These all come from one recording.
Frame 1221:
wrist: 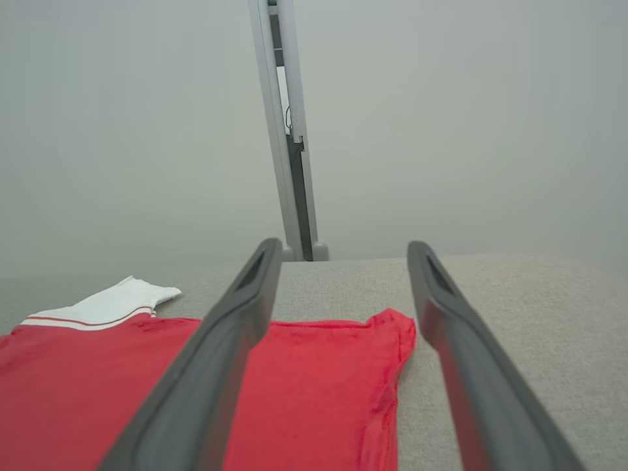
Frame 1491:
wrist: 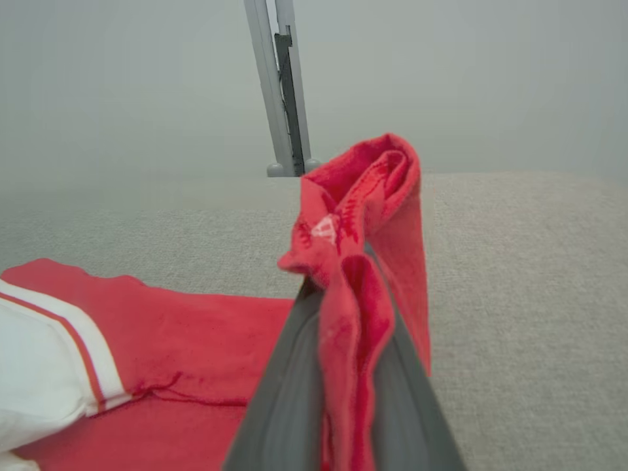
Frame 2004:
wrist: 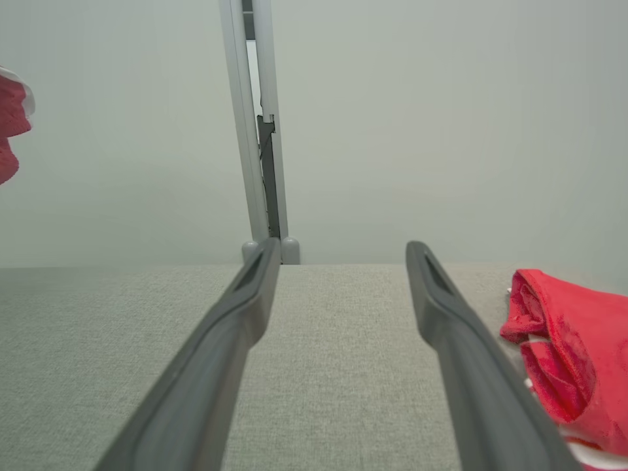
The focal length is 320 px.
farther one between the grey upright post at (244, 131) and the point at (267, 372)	grey upright post at (244, 131)
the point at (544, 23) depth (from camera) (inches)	21
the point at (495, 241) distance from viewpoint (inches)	27
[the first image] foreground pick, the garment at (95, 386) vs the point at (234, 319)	point at (234, 319)
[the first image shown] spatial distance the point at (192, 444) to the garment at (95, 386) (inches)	11
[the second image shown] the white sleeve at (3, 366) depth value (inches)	7
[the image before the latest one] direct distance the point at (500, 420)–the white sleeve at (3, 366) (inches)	10
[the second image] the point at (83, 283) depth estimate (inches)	9
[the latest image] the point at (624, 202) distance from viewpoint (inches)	24
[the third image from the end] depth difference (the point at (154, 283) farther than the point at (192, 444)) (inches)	16
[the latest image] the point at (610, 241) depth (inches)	25
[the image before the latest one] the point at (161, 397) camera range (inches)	6
